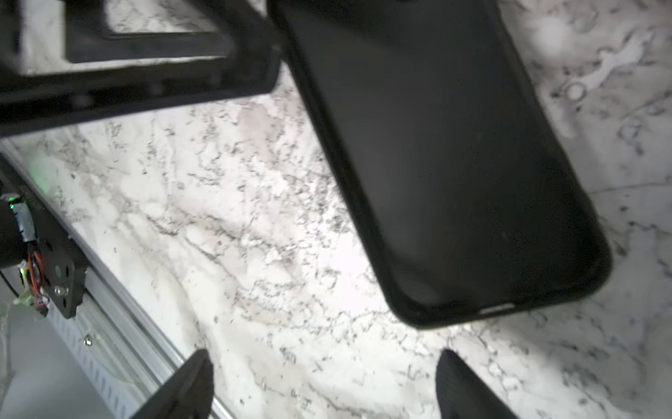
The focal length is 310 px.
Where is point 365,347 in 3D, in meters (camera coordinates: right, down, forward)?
(0.013, 0.060, 0.149)

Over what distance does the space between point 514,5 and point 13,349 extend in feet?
2.04

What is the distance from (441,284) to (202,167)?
142mm

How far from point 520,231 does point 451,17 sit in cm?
7.3

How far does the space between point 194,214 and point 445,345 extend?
15.3 centimetres

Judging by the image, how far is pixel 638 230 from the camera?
96mm

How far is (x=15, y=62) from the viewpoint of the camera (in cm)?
6.4

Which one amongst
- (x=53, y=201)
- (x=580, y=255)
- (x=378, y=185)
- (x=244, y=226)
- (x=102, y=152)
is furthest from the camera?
(x=53, y=201)

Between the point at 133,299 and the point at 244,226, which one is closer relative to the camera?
the point at 244,226

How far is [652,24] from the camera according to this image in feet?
0.28

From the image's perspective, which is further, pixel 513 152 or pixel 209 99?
pixel 513 152

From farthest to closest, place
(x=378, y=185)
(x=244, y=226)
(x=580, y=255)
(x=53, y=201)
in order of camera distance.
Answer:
(x=53, y=201)
(x=244, y=226)
(x=378, y=185)
(x=580, y=255)

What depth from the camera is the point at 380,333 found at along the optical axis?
0.470 feet

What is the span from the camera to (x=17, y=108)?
0.199 ft

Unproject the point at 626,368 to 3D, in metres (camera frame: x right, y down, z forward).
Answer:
(0.091, 0.047, 0.104)

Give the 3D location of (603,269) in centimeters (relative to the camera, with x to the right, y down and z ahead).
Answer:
(8.3, 1.7, 10.0)

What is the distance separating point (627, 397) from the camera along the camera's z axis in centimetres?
10.5

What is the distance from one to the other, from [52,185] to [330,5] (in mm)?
309

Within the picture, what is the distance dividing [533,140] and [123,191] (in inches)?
9.94

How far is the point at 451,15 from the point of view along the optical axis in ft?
0.35

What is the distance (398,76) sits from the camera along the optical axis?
0.12 meters

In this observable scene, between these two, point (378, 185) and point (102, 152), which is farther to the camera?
point (102, 152)

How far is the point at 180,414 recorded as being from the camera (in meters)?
0.07
